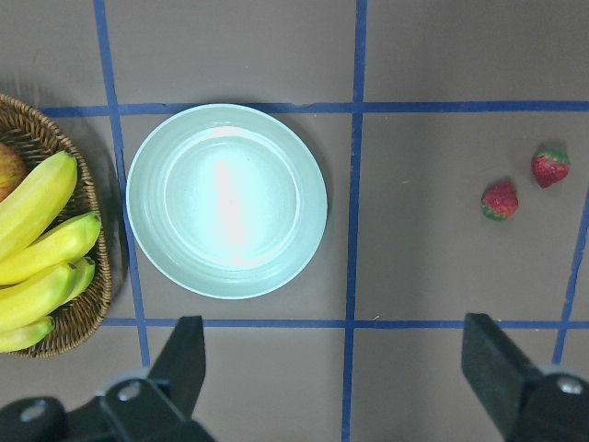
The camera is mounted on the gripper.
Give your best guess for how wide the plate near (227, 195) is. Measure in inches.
about 7.7in
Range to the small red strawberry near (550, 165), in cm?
about 40.3cm
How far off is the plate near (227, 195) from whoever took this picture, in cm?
about 43.5cm
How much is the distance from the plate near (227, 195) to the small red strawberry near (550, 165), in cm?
about 31.1cm
